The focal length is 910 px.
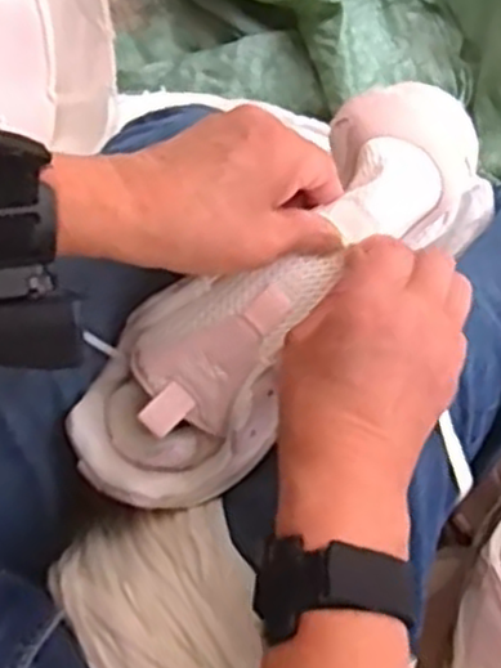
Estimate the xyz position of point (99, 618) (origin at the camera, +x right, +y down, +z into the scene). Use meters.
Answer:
(-0.065, 0.125, 0.433)

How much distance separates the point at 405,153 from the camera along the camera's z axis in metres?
0.42

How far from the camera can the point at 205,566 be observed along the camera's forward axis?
436 mm

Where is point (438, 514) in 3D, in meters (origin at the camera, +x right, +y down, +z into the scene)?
(0.095, 0.089, 0.458)

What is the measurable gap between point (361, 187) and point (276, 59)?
1.664 feet

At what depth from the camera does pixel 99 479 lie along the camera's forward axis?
0.46 metres

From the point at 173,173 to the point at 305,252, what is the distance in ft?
0.29

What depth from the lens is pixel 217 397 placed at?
1.411 ft

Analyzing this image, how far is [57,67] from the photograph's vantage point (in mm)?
578

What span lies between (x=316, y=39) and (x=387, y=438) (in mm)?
574

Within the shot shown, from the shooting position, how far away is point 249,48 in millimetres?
885

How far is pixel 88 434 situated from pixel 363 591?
17.6 cm

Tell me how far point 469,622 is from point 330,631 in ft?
0.70

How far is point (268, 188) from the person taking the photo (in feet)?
1.22

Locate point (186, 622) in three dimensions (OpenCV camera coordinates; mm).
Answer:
(-26, 125, 423)

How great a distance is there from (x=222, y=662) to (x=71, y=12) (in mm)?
384

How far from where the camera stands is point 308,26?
2.805 ft

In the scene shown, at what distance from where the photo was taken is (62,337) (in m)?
0.37
